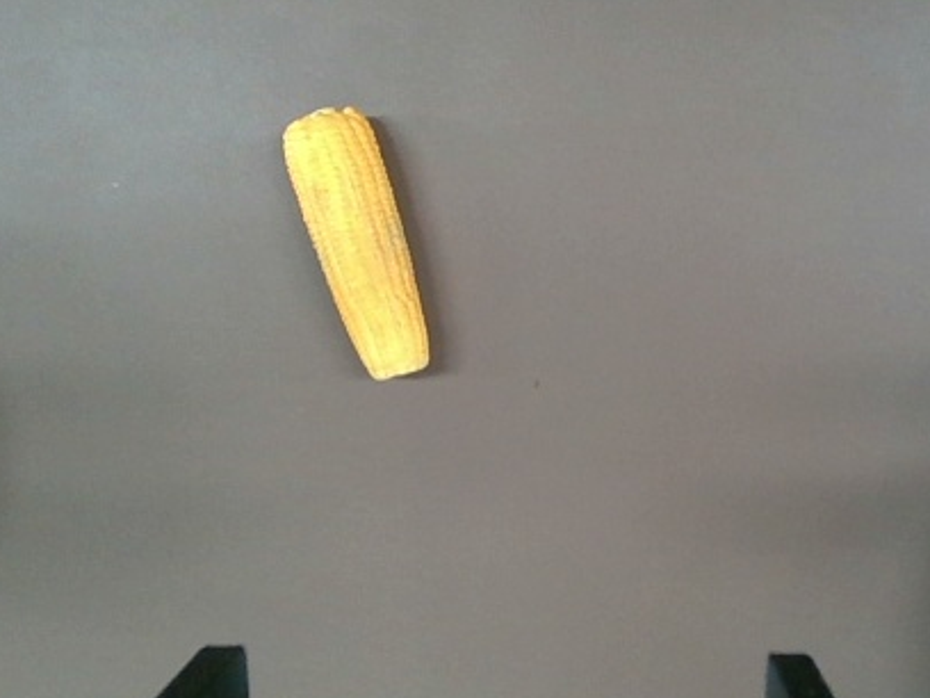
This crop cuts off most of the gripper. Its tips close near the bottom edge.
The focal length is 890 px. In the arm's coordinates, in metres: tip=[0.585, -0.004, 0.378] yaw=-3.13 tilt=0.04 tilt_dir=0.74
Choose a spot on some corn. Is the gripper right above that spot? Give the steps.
Corn: pixel (331, 153)
Going straight down, the gripper lands at: (570, 359)
Offset right in the picture: about -0.127 m
Offset up in the picture: about 0.122 m
Picture right, in the arm's axes = (cos(yaw), sin(yaw)) = (cos(-3.13), sin(-3.13)) = (-1.000, -0.012)
Picture up, in the arm's axes = (-sin(yaw), cos(yaw)) = (0.012, -1.000)
Move = offset right * picture right + offset up * picture up = -0.127 * (-1.000, -0.012) + 0.122 * (0.012, -1.000) = (0.128, -0.120) m
Target = tip + move = (0.585, -0.004) + (0.128, -0.120) = (0.713, -0.124) m
Length of the move = sqrt(0.128^2 + (-0.120)^2) = 0.175 m
Lined up (within 0.02 m)? 0.175 >= 0.02, so no
